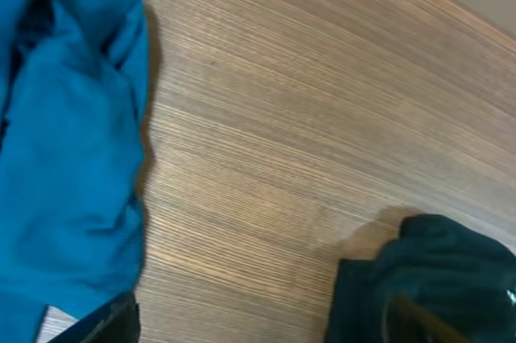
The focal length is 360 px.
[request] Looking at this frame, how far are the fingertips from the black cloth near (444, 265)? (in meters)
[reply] Close to 0.31 meters.
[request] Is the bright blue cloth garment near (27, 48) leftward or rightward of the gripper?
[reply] The answer is left.
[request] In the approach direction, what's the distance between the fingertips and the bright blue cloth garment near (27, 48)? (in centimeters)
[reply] 19 centimeters more.
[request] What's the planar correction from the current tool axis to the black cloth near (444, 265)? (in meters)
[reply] The in-plane displacement from the gripper axis to the black cloth near (444, 265) amounts to 0.17 meters to the right and 0.15 meters down.
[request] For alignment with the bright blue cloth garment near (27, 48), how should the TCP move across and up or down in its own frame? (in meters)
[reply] Go 0.16 meters to the left and 0.05 meters up.
